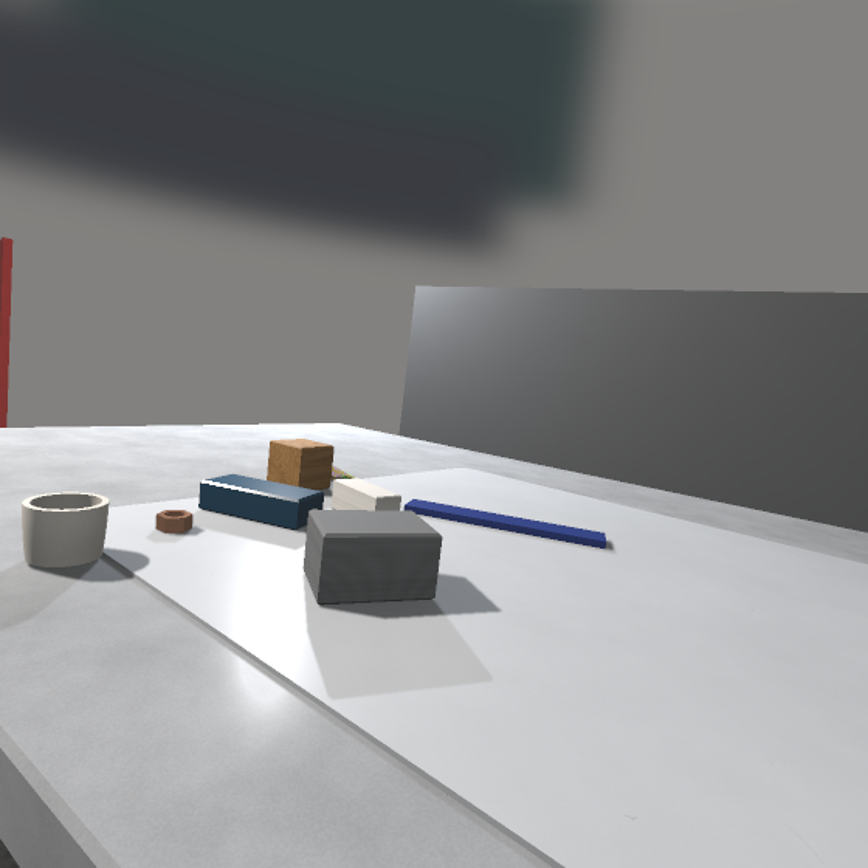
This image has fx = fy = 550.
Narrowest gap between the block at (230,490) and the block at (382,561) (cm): 6.2 centimeters
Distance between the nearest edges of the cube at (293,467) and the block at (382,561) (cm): 15.4 centimeters
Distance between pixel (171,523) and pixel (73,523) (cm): 6.1 centimeters
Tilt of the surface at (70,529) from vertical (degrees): 2°
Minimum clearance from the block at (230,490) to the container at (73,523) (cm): 8.0 centimeters
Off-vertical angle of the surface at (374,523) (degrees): 90°
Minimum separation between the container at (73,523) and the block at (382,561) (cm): 9.0 centimeters
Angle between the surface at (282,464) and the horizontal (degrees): 90°
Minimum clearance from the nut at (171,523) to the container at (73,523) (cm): 3.4 centimeters
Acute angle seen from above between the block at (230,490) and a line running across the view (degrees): 18°
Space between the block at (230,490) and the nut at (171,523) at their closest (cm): 2.9 centimeters
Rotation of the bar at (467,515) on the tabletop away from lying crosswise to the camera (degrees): 15°
